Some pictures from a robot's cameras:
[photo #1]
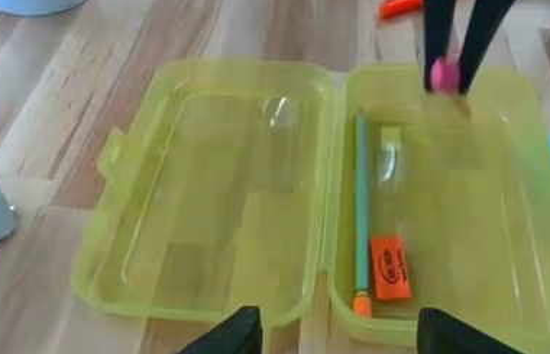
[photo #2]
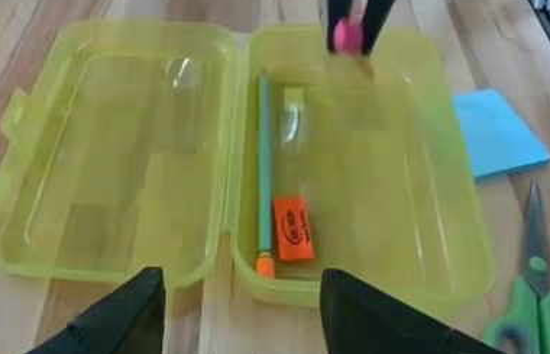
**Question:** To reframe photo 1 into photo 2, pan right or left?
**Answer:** Right.

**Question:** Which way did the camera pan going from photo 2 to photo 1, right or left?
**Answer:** Left.

